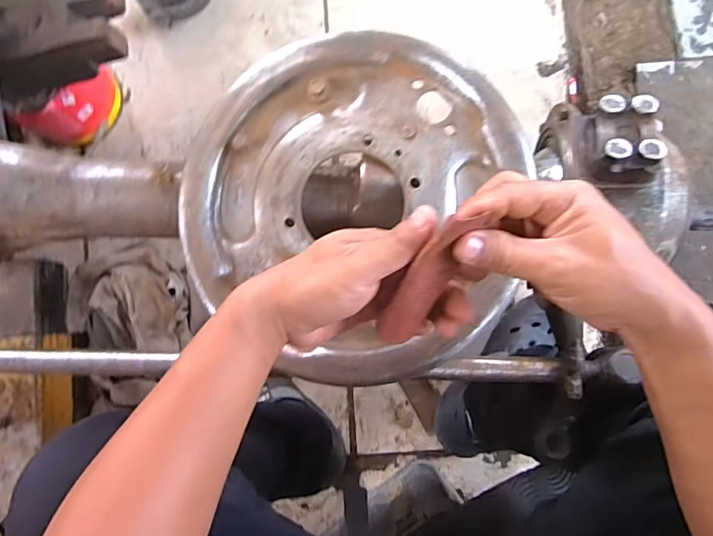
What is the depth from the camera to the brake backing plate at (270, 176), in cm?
43.0
